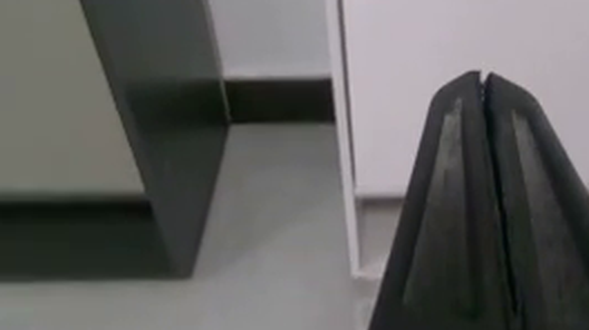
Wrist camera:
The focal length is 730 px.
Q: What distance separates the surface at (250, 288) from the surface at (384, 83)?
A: About 26.5 centimetres.
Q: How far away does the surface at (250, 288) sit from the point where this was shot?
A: About 70.2 centimetres.
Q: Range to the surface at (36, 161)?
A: About 61.9 centimetres.
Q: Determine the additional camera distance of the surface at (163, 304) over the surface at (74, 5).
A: About 18.5 centimetres.
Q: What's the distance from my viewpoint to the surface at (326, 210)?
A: About 76.3 centimetres.
